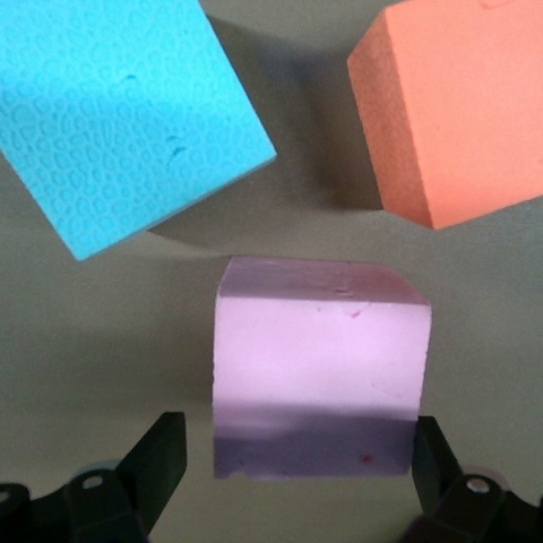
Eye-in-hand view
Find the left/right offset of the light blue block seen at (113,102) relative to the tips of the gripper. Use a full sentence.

Compared with the fingertips, the light blue block seen at (113,102) sits off to the side by 4.1 cm to the left.

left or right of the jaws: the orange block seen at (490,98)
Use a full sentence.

The orange block seen at (490,98) lies to the gripper's right.

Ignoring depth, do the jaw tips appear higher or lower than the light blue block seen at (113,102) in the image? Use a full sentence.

The jaw tips are lower in the image.

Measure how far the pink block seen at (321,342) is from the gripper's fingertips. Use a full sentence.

The pink block seen at (321,342) sits 5.5 cm from the gripper's fingertips.

